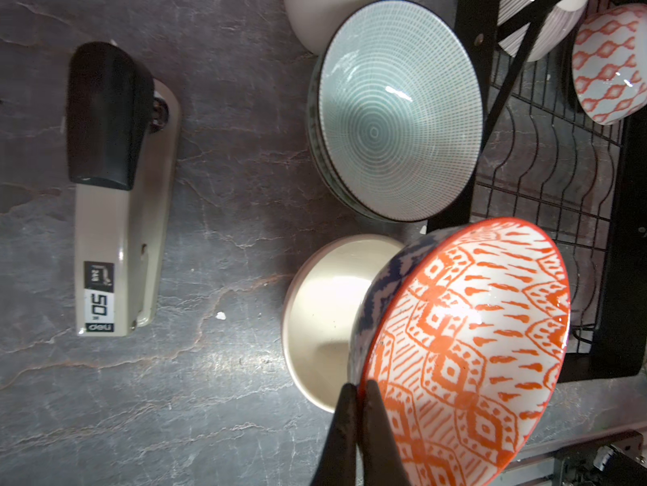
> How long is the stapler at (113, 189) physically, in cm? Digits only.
14.3
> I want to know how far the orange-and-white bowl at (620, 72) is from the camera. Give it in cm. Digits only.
27.4
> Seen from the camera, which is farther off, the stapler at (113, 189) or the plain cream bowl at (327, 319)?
plain cream bowl
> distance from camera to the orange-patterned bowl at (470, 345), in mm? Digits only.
154
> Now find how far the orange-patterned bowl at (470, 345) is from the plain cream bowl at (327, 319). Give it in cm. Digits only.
12.4
